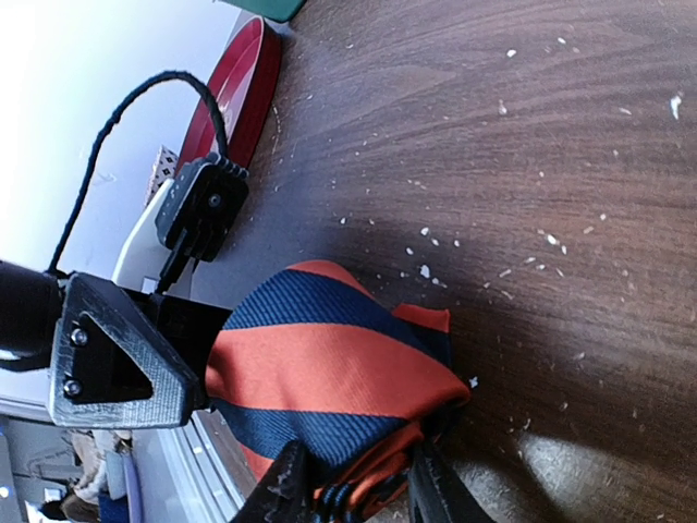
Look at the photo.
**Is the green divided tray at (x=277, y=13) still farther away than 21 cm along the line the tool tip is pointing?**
Yes

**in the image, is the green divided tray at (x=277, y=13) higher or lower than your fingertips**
Higher

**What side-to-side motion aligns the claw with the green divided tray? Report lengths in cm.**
8.0 left

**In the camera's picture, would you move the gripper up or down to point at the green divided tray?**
up

